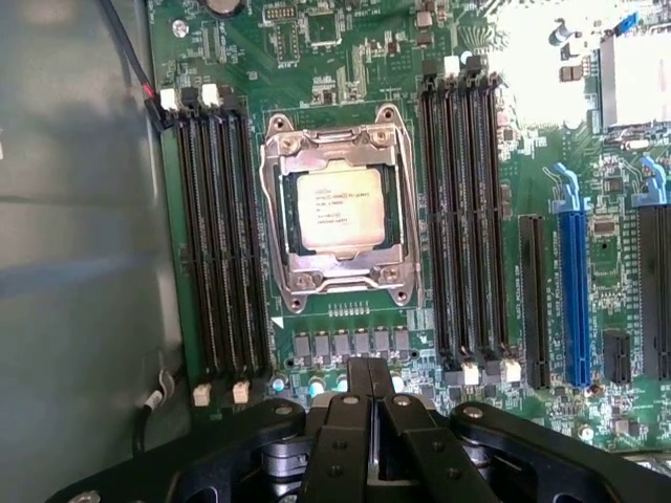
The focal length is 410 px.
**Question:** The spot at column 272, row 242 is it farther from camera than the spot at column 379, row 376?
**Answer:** yep

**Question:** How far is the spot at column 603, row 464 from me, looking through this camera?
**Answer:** about 8.0 centimetres

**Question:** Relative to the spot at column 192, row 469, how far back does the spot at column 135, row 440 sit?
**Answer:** about 9.9 centimetres

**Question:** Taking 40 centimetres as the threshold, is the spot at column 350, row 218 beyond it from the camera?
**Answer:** nope

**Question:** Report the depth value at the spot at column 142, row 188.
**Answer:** about 19.9 centimetres

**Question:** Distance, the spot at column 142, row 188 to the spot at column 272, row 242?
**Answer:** about 6.8 centimetres

